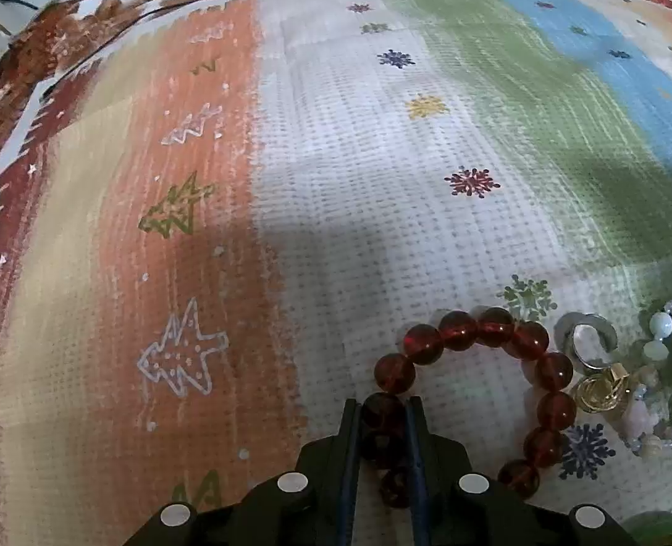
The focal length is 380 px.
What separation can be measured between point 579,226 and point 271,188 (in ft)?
0.447

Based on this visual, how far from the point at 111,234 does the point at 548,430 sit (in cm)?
21.2

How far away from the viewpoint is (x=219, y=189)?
0.563 ft

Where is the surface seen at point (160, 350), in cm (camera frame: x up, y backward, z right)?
(-2.8, -13.5, -7.0)

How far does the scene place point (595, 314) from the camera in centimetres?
11.8

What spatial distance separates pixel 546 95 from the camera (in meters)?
0.186

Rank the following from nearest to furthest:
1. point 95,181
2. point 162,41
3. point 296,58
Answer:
point 95,181, point 296,58, point 162,41

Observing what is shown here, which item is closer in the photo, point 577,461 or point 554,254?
point 577,461

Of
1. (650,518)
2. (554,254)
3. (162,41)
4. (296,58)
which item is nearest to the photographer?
(650,518)

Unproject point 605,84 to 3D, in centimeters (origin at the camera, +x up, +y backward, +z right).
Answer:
(14.0, -19.1, 17.9)

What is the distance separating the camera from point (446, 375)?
116 millimetres

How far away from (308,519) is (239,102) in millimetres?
217

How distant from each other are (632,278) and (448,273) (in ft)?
0.266

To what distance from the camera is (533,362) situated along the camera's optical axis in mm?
113

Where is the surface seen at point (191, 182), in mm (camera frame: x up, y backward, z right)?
(47, -179, -73)

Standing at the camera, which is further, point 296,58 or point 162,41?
point 162,41

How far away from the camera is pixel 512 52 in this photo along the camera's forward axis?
21.5cm

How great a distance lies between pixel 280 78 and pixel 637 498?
277mm

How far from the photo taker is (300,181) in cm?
16.7

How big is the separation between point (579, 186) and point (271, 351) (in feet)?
0.507

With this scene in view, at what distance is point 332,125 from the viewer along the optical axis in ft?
0.608

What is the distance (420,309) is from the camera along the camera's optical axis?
0.423 ft

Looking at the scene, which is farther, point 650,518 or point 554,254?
point 554,254
